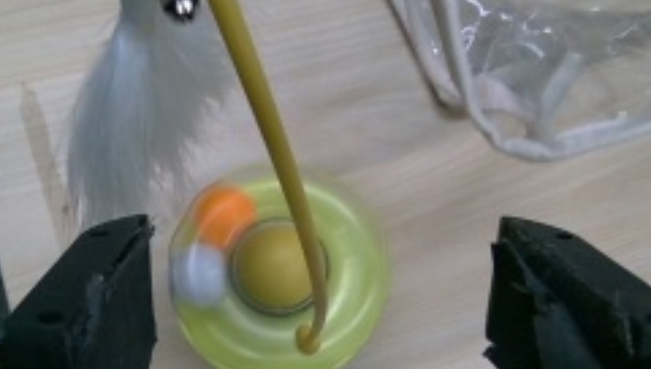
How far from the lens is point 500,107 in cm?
31.1

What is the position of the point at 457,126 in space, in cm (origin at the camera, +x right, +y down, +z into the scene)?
(6.8, -3.0, 31.7)

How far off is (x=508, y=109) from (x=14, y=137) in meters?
0.244

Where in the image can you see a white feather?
(139, 104)

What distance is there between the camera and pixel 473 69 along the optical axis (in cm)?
32.0

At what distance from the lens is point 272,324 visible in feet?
0.714

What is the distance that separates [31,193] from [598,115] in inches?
11.67

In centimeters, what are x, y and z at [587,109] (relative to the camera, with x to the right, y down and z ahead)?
(14.1, -4.0, 33.5)

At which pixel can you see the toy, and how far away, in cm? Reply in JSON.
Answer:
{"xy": [275, 278], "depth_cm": 21.4}

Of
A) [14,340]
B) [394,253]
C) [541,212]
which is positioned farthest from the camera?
[541,212]

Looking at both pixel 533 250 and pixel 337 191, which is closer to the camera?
pixel 533 250

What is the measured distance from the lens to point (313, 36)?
317 mm

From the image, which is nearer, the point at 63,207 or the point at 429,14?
the point at 63,207

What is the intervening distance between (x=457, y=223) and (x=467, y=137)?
1.87 inches

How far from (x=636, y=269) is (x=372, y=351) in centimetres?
14.5

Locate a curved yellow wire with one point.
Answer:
(248,80)

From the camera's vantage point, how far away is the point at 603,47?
1.141ft

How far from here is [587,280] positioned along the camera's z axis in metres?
0.081

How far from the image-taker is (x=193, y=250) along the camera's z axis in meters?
0.221

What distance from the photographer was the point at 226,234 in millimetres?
224
